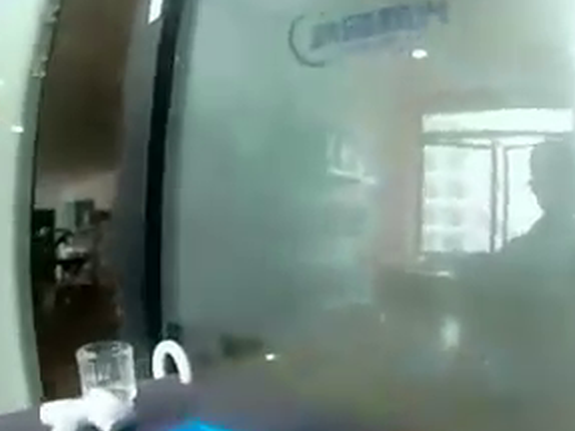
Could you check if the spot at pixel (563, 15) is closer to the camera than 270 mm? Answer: No.
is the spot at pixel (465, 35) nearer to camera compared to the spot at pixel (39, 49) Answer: Yes.
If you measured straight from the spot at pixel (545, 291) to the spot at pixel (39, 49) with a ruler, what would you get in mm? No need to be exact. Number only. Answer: 1784
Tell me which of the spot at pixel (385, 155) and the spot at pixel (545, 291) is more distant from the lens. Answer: spot at pixel (385, 155)
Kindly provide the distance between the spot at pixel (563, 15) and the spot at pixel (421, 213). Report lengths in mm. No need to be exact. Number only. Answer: 302
